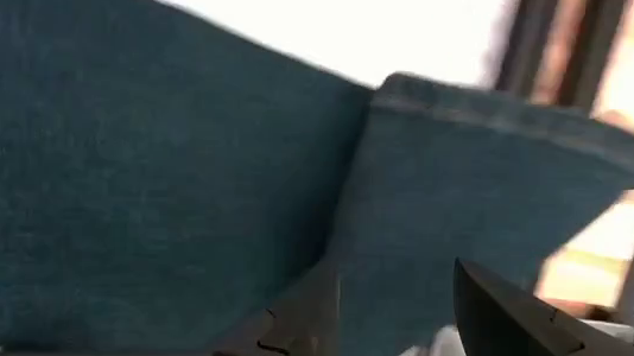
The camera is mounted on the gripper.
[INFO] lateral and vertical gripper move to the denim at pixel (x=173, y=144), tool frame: left 97 mm, up 22 mm
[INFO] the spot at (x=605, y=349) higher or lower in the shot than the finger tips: lower
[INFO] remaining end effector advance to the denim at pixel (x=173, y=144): 84 mm
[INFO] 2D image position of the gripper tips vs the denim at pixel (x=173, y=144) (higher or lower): lower
